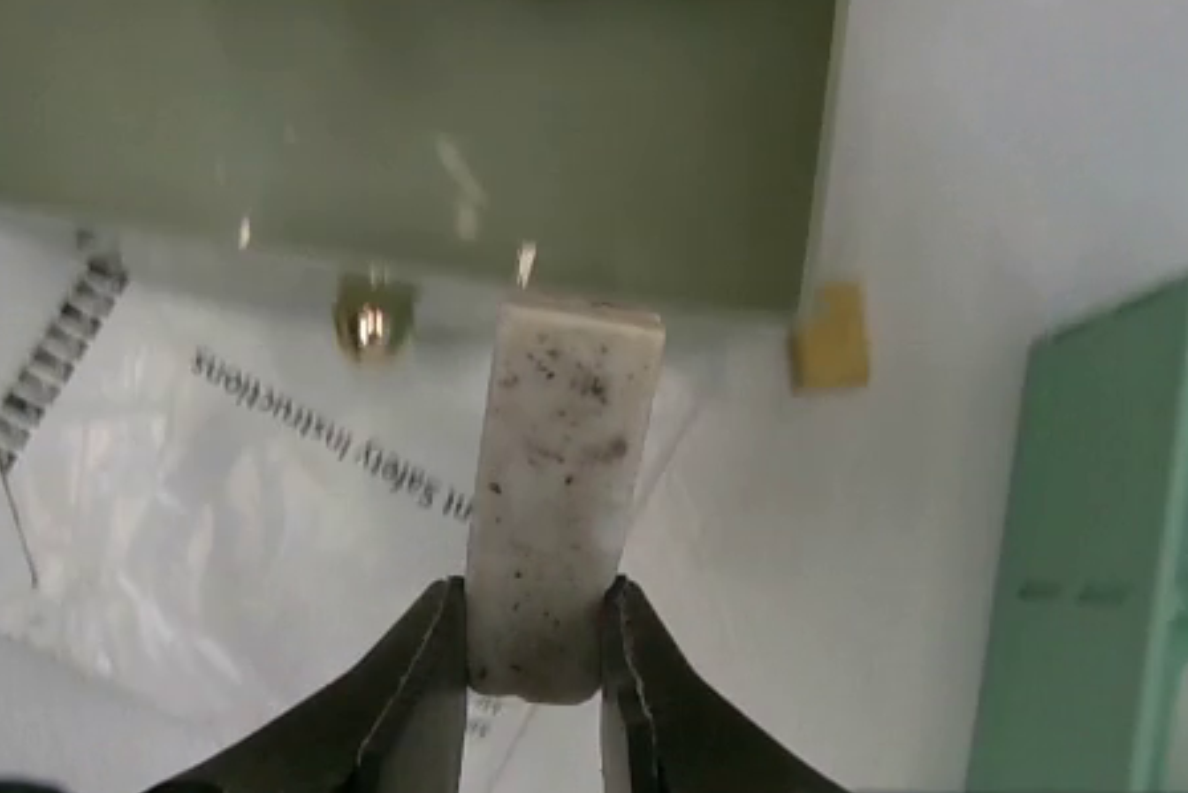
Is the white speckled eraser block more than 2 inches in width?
no

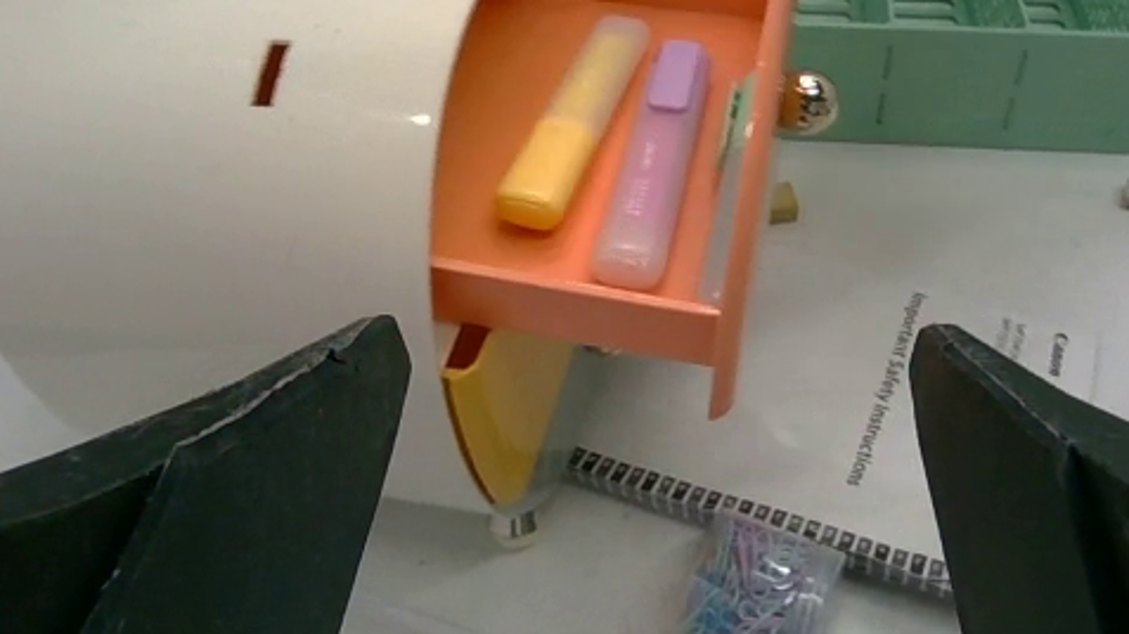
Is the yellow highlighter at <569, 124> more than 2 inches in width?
no

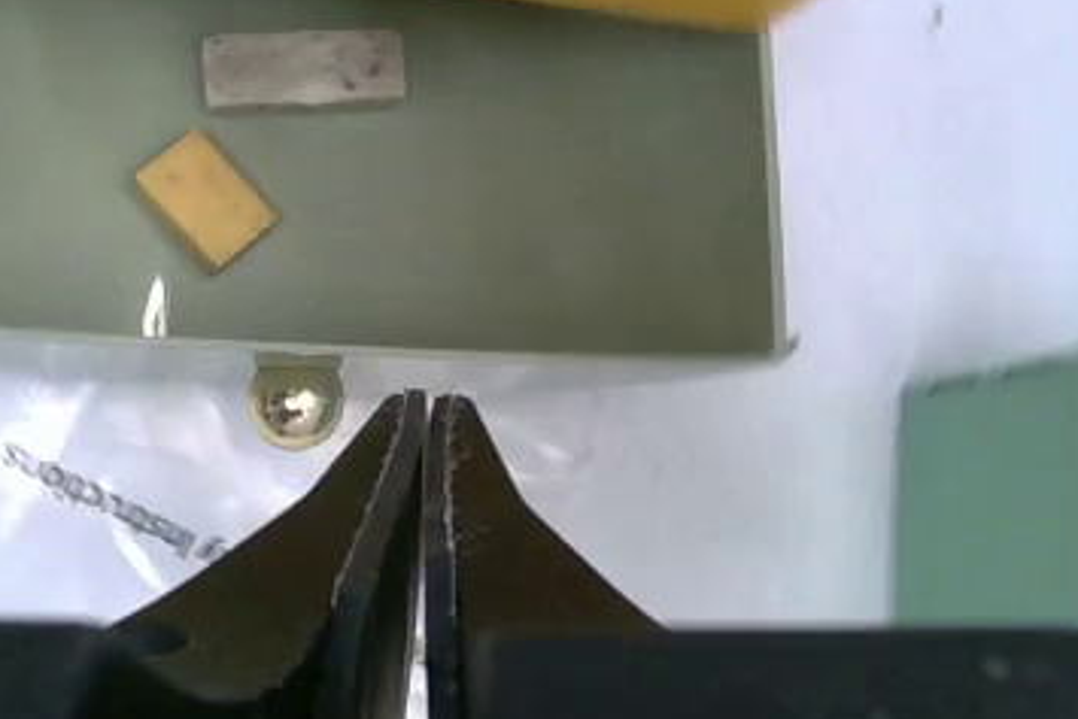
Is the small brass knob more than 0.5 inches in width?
yes

